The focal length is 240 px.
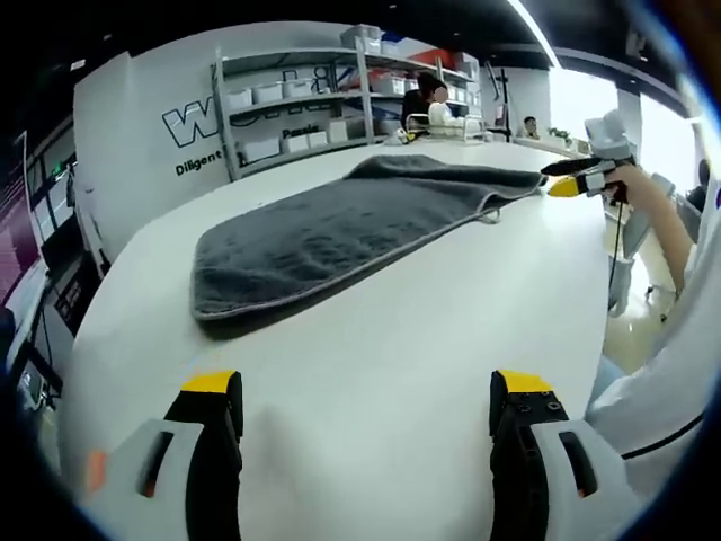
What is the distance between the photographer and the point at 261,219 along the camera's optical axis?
385 mm

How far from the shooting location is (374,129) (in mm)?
2446

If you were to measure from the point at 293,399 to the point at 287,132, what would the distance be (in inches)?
116.34

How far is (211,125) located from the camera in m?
1.786

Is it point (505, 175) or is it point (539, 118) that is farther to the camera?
point (539, 118)

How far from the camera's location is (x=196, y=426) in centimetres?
10.5

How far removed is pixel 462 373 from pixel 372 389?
0.187ft

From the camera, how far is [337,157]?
3.099 feet

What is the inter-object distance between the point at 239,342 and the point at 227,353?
15 millimetres

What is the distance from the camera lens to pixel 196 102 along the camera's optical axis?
1.538 meters

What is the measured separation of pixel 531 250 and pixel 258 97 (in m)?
2.502

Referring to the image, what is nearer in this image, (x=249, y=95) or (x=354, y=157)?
(x=354, y=157)

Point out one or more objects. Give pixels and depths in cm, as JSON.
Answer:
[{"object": "wide white table", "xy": [371, 338], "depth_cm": 16.4}]

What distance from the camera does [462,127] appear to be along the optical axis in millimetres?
1028

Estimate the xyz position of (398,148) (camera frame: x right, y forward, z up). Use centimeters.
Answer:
(16.2, 102.9, 58.3)

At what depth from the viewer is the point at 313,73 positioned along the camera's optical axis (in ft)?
7.172

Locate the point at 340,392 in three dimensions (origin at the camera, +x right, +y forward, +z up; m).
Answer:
(-0.014, 0.131, -0.074)

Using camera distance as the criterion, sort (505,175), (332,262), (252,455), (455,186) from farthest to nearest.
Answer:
(505,175) > (455,186) > (332,262) > (252,455)
